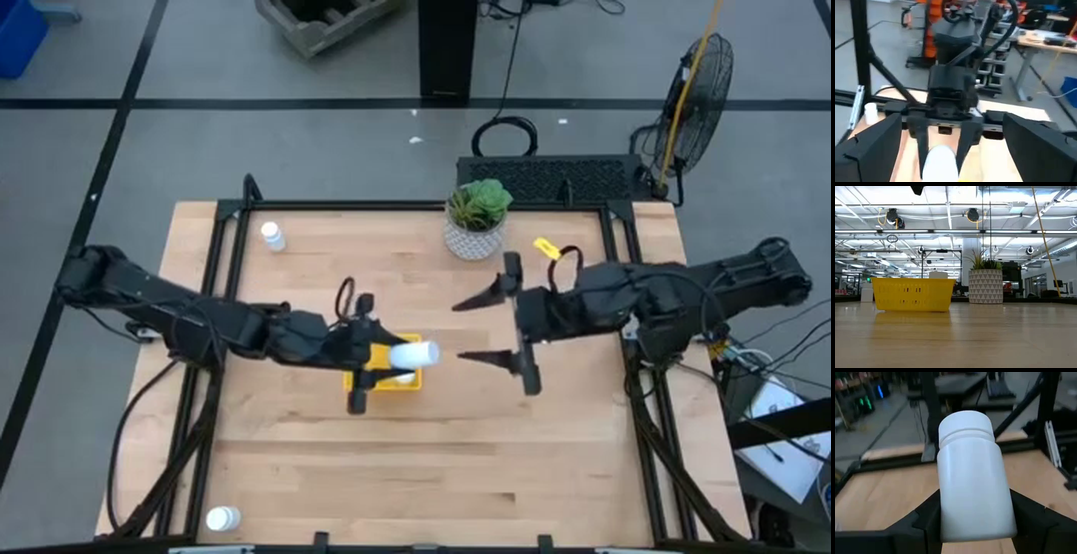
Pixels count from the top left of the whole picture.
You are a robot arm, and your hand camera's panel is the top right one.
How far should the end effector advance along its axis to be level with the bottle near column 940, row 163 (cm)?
6.4 cm
